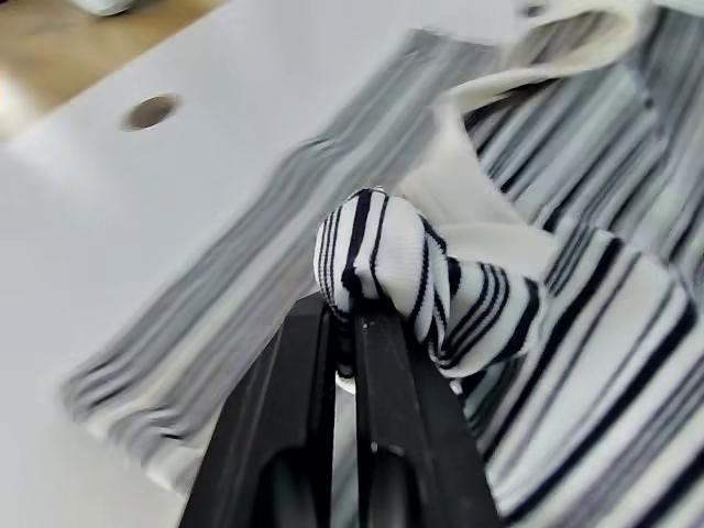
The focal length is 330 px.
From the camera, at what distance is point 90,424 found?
6.17 inches

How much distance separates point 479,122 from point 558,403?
0.540 ft

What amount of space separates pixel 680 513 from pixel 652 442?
23 mm

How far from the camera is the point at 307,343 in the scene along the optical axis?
0.218ft

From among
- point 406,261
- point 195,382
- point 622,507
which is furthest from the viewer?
point 195,382

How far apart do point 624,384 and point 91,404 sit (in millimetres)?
235

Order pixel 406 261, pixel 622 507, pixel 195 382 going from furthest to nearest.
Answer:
1. pixel 195 382
2. pixel 622 507
3. pixel 406 261

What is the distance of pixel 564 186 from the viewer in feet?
0.58

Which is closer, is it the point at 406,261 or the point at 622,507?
the point at 406,261

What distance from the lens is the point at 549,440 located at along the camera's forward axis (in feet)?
0.40

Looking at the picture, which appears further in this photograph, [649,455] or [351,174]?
[351,174]

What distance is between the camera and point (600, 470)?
4.66 inches

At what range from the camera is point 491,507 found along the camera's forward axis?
48 millimetres

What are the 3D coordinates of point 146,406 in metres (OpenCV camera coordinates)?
(-0.097, 0.059, 0.157)

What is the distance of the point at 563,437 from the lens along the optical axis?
12.3 cm

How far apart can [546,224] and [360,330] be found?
0.14 m

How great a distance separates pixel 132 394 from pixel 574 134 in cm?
27.1

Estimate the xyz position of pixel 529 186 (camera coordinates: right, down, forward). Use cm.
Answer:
(9.4, -5.1, 17.9)

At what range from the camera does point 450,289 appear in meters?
0.09

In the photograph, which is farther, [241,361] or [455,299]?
[241,361]

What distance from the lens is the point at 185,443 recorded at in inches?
5.74

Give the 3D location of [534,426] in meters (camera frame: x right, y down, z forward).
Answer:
(0.067, 0.054, 0.125)
